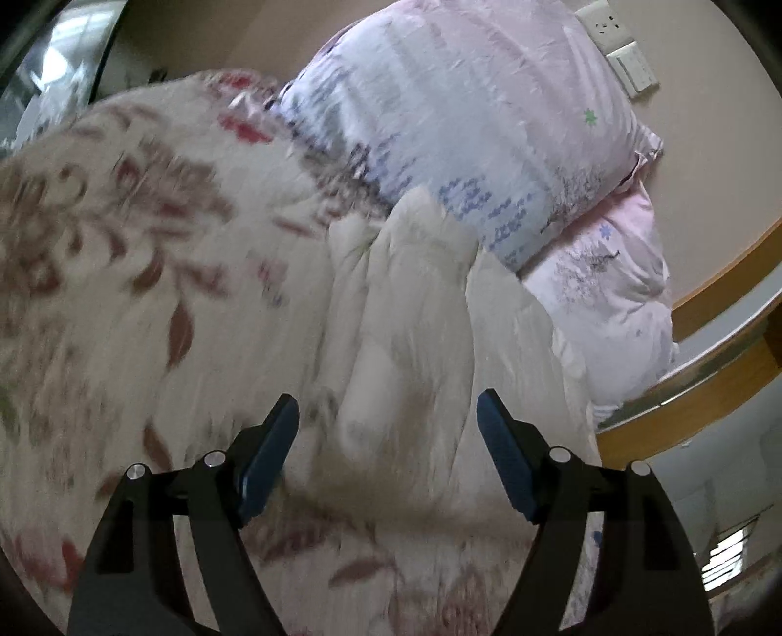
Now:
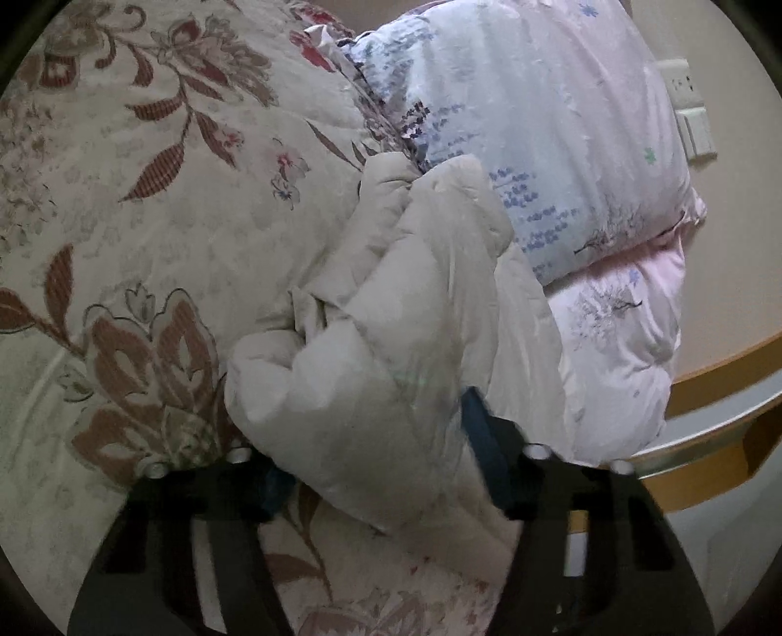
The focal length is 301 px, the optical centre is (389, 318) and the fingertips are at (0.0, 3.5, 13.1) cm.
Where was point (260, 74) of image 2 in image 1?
[211, 187]
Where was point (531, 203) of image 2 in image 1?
[487, 203]
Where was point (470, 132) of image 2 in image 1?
[413, 156]
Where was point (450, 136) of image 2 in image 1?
[396, 166]
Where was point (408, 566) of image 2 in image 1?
[457, 544]
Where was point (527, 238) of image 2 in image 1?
[492, 233]
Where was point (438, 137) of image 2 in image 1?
[386, 171]
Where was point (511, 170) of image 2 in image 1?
[461, 178]
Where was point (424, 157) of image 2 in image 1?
[379, 190]
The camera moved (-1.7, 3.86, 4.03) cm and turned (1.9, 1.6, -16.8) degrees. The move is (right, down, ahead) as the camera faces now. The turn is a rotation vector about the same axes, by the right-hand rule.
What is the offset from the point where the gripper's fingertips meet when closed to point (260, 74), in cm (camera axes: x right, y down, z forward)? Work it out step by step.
In image 1: (211, 187)
Lens distortion: too large to triangulate
Depth ≈ 13.7 cm
Right of the camera ≈ -8.6 cm
Down from the camera ≈ -16.2 cm
Offset = (right, down, depth) − fingertips = (-8.6, -16.2, 13.7) − (0.0, 3.5, 13.1) = (-8.6, -19.7, 0.6) cm
Between the fingers? no
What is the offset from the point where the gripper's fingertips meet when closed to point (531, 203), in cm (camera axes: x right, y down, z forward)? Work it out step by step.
In image 1: (487, 203)
Lens distortion: too large to triangulate
Depth ≈ 28.2 cm
Right of the camera ≈ 15.3 cm
Down from the camera ≈ -12.3 cm
Offset = (right, down, depth) − fingertips = (15.3, -12.3, 28.2) − (0.0, 3.5, 13.1) = (15.3, -15.8, 15.1) cm
Between the fingers? no
